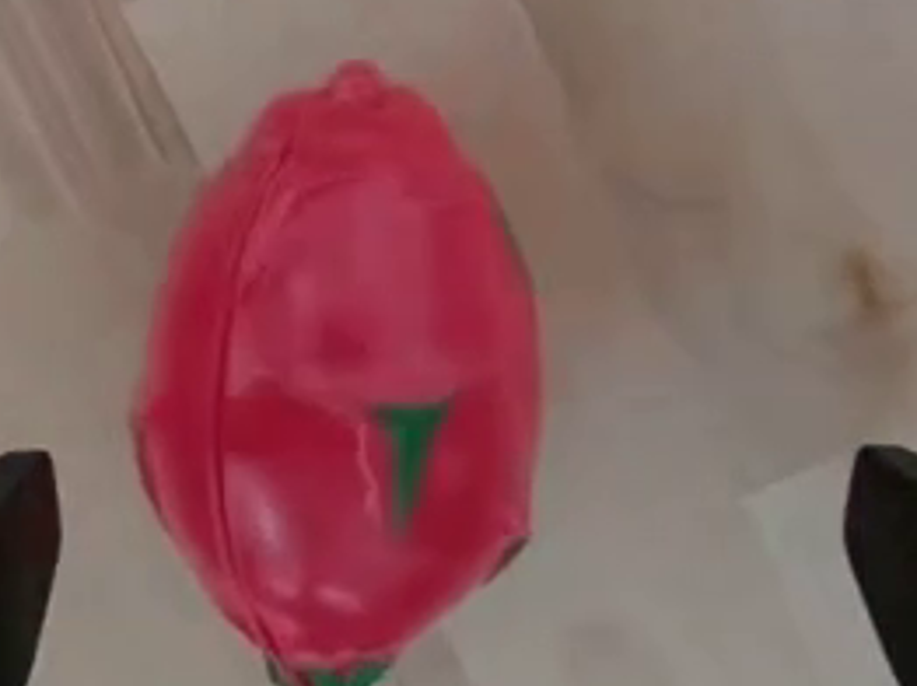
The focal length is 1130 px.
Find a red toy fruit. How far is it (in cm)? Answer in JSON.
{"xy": [337, 383], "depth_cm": 11.2}
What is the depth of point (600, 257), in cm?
15.0
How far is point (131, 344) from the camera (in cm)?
16.3
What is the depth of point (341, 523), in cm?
11.6
